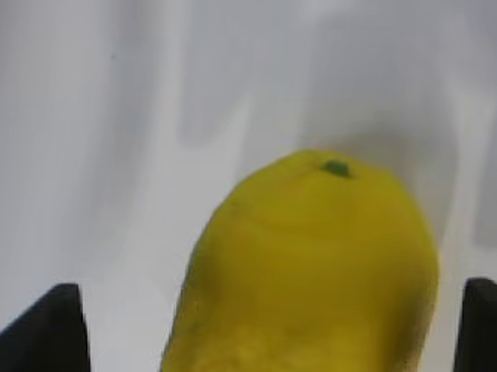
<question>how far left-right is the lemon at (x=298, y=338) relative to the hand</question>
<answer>5 millimetres right.</answer>
